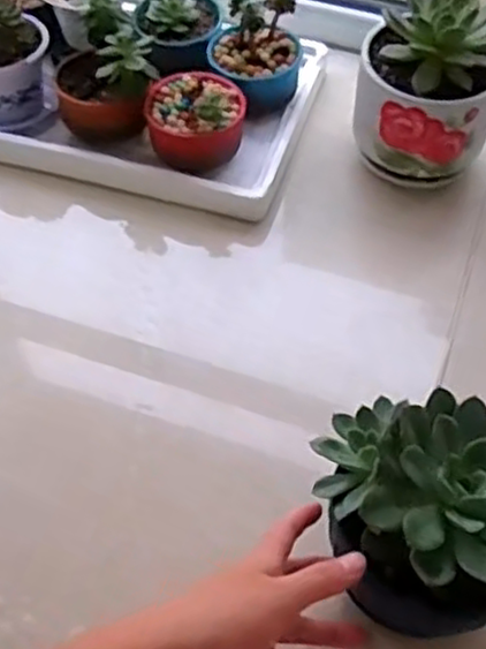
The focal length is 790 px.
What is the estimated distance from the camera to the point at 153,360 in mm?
702

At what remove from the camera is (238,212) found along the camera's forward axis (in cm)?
77.2

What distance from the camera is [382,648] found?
547 millimetres

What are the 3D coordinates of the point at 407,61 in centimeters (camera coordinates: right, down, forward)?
(14.9, -23.8, 71.4)

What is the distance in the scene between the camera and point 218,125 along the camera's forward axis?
74.8 centimetres

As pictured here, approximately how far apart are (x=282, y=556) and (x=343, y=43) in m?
0.55

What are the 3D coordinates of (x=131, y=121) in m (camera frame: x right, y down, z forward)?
(-0.107, -0.197, 0.772)

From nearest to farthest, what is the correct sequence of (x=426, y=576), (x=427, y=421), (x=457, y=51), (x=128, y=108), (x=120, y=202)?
(x=426, y=576) < (x=427, y=421) < (x=457, y=51) < (x=128, y=108) < (x=120, y=202)

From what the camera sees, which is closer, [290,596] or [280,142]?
[290,596]

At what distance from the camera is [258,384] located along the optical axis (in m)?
0.69

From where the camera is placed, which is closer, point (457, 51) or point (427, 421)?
point (427, 421)

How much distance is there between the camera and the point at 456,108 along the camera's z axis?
70.2cm

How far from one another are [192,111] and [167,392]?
0.27 m

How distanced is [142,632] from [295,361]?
1.102ft

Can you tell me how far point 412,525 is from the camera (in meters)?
0.45

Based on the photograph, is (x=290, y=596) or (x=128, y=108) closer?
(x=290, y=596)

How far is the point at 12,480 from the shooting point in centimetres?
61.8

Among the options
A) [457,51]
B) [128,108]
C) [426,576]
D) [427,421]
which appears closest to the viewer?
[426,576]

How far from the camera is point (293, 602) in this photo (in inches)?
17.45

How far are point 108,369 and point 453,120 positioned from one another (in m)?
0.38

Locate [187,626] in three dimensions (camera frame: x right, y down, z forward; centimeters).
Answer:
(-2.9, 15.9, 41.8)

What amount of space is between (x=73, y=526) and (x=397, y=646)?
0.26 metres

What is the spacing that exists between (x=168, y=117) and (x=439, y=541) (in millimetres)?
481
